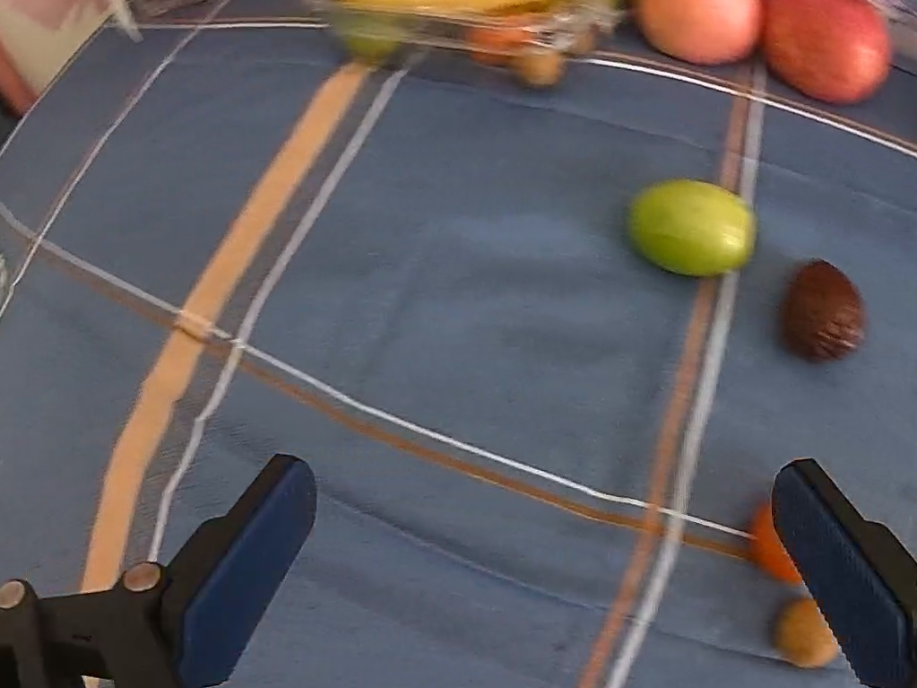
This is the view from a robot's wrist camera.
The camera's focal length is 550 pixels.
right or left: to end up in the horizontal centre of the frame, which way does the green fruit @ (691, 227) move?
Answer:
left
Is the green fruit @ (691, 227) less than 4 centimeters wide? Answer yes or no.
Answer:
no
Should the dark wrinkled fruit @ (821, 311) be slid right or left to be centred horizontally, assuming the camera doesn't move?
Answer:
left
